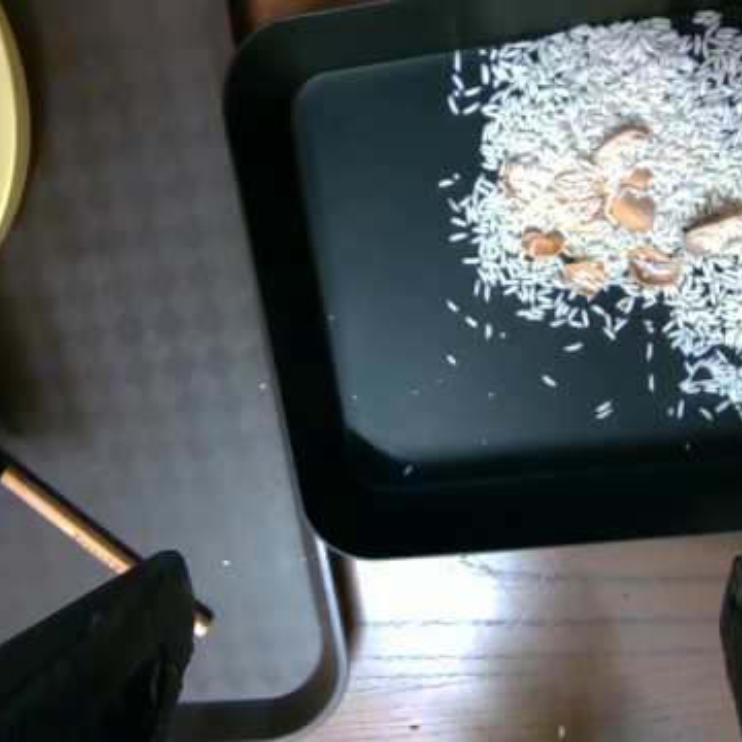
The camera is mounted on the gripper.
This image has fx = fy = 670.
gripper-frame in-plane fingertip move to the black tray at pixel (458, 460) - right 0.3 centimetres and down 7.9 centimetres
